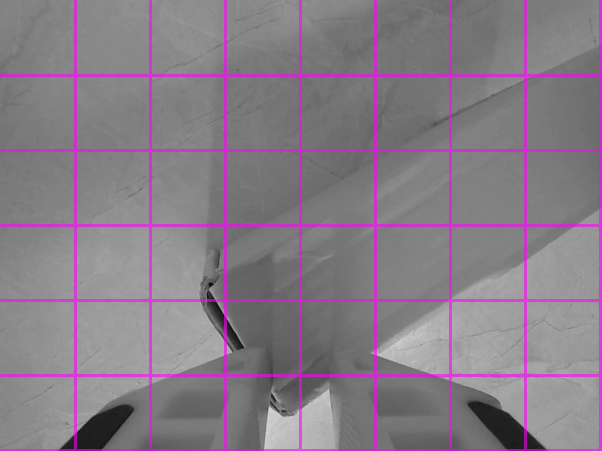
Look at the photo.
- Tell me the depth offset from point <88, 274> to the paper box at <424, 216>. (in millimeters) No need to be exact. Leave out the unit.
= -78
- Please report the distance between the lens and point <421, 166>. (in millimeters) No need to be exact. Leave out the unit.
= 100
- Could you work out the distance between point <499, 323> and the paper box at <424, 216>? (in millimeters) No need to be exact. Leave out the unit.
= 173
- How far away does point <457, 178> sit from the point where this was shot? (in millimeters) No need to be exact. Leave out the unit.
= 102
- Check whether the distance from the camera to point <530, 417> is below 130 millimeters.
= no
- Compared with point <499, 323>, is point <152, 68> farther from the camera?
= no
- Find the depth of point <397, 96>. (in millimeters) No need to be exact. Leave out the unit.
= 210
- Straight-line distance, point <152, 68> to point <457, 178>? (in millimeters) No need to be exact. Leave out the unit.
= 154
